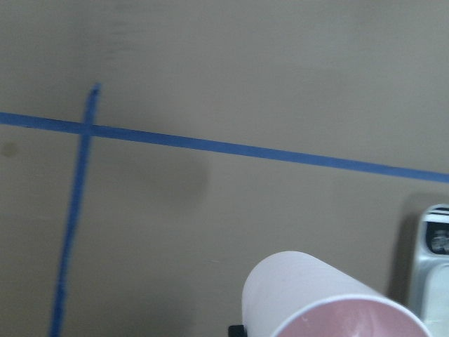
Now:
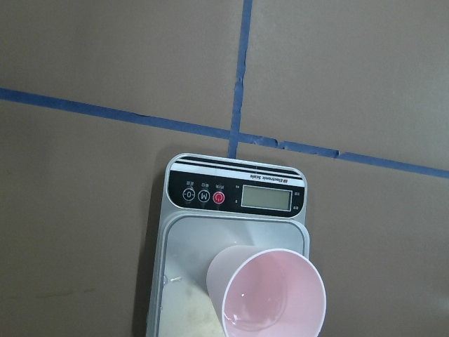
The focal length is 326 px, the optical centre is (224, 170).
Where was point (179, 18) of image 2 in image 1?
[421, 71]
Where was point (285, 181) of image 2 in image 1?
out of view
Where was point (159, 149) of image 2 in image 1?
[404, 197]
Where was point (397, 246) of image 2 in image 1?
out of view
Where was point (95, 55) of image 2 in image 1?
[353, 113]
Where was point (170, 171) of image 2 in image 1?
[426, 222]
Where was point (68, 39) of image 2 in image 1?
[331, 101]
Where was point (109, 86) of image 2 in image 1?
[364, 141]
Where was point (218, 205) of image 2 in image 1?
out of view
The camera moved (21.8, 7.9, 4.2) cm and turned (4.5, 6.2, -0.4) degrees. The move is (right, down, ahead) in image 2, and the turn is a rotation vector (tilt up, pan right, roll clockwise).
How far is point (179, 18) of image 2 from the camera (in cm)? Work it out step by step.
Same point in image 1: (421, 71)
Lens distortion: small
With the camera's turn undone = (421, 71) rotated by (-4.5, -6.2, 0.4) degrees = (373, 104)
Disparity in x = 373 - 179 = 194 px
Pixels from centre = 373 - 224 = 149 px
Depth = (focal length * move right - pixels from centre * move ahead) / disparity = (326 * 21.8 - 149 * 4.2) / 194 = (7106.8 - 625.8) / 194 = 6481 / 194 = 33.4 cm
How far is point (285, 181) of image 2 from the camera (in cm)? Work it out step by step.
Same point in image 1: out of view, so can't triangulate
Estimated depth ~ 33.6 cm
